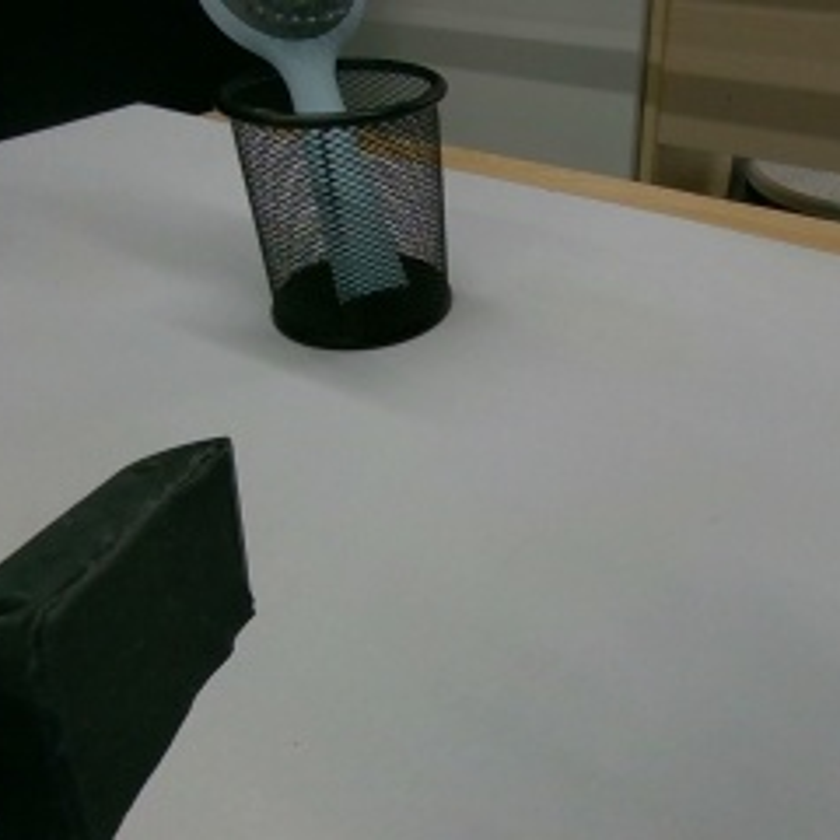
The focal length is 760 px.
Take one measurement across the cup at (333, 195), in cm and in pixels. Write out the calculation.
True span ≈ 9.6 cm
Endpoints: (332, 113), (336, 348)
Apparent span = √((336 - 332)² + (348 - 113)²) = 235 px
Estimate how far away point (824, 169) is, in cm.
137.0
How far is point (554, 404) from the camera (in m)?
0.29
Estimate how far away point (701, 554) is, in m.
0.23
